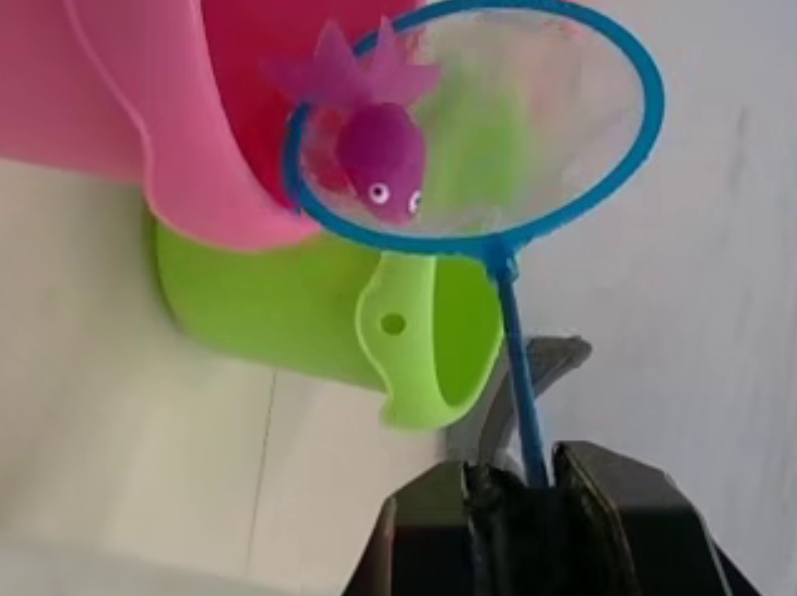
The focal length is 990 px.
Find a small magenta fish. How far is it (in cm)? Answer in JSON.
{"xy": [379, 151], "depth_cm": 17.0}
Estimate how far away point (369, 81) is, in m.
0.18
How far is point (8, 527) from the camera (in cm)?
26.7
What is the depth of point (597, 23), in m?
0.19
